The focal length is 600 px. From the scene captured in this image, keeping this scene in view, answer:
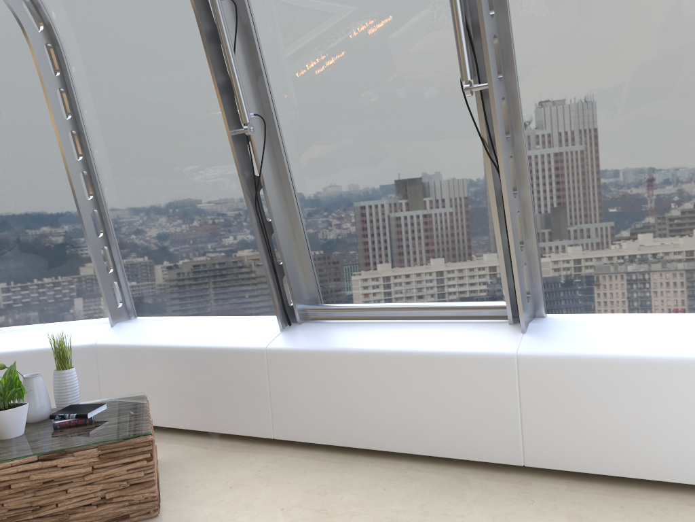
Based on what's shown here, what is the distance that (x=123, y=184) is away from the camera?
448 cm

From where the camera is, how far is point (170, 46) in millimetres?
3862

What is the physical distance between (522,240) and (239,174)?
65.9 inches

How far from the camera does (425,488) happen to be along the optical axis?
9.91ft

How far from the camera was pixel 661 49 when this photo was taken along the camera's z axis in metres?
2.74

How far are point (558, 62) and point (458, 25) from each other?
0.55 m

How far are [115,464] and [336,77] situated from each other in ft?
7.70

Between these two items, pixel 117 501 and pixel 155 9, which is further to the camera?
pixel 155 9

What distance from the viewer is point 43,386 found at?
330 centimetres

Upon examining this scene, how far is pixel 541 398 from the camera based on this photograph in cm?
299

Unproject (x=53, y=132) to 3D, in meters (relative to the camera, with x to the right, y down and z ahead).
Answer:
(-2.18, -0.95, 4.45)

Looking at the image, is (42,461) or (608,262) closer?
(42,461)

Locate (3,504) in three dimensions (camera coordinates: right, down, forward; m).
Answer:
(-1.54, 1.09, 2.70)

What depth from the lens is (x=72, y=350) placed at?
4452 millimetres

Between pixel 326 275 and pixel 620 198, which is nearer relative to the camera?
pixel 620 198

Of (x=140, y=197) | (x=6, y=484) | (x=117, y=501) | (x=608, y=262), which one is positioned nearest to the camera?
(x=6, y=484)

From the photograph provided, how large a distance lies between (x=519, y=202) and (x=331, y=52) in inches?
53.1

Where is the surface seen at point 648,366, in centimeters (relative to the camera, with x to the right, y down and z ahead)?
(137, 48, 275)

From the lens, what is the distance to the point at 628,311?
10.6ft

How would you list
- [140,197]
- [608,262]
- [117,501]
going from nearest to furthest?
1. [117,501]
2. [608,262]
3. [140,197]

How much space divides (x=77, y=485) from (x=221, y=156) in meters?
2.16

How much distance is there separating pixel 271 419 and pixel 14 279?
8.36ft

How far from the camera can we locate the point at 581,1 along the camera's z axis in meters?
2.81
